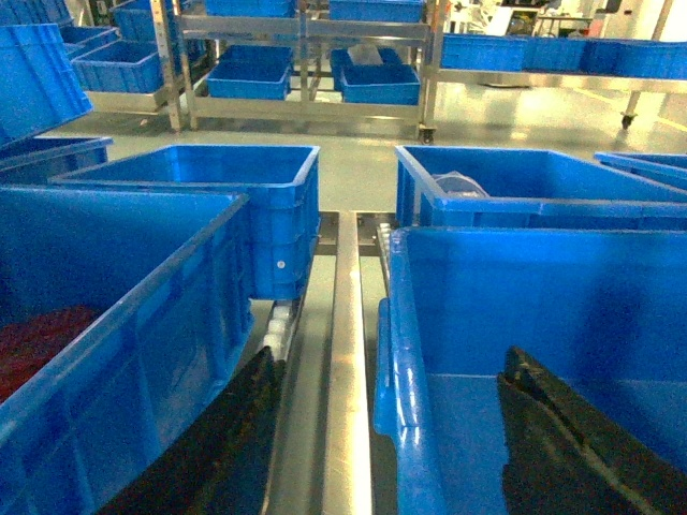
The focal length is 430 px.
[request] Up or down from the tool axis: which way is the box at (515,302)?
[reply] Down
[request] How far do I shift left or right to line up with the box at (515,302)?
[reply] 146 millimeters to the right
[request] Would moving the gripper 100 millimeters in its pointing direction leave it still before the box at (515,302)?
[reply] Yep
